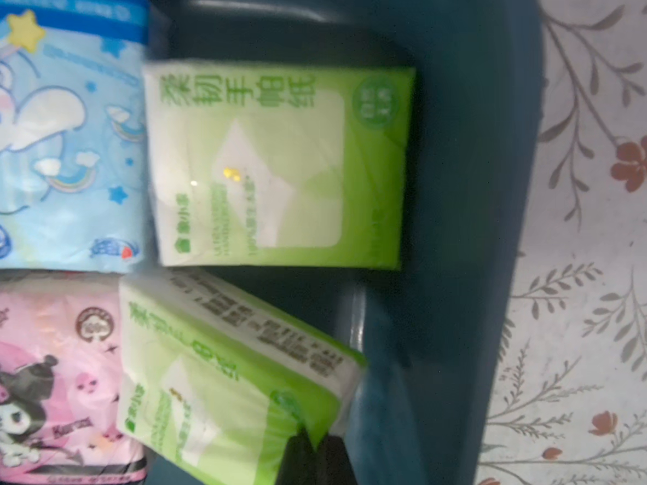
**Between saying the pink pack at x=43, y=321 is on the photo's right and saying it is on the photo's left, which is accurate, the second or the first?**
the second

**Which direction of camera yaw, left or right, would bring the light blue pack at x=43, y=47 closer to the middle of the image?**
left

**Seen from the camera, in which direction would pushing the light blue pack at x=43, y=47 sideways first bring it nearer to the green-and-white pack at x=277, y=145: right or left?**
right

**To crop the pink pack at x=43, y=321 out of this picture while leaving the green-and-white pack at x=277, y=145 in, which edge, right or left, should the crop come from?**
left

